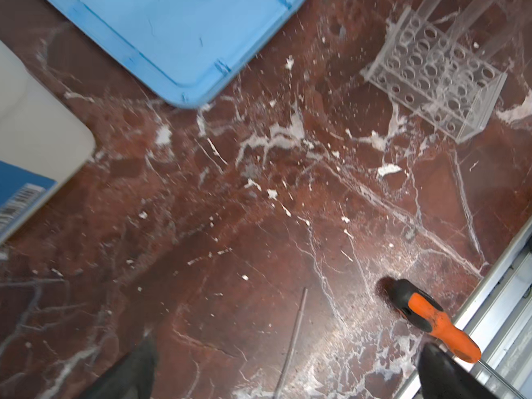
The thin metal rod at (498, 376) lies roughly 304mm from the fingertips.
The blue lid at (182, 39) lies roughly 313mm from the fingertips.
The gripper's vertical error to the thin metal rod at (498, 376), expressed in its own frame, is 181mm down.
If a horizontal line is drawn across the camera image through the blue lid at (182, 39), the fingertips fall below it.
